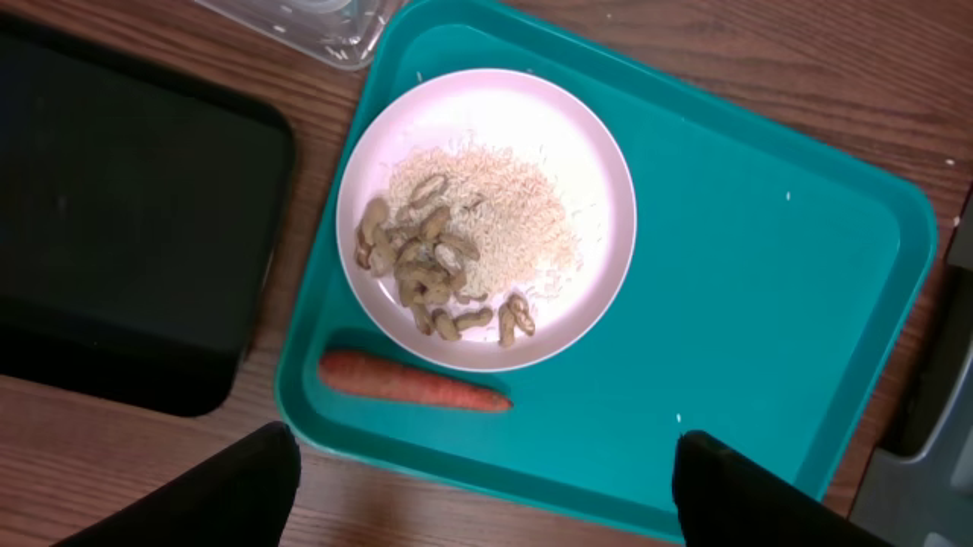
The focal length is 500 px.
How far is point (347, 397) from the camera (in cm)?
33.1
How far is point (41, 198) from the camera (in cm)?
28.8
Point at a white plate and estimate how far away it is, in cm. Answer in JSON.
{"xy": [497, 108], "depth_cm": 30.6}
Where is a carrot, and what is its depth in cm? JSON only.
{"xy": [356, 373], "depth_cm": 30.4}
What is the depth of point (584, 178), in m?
0.321
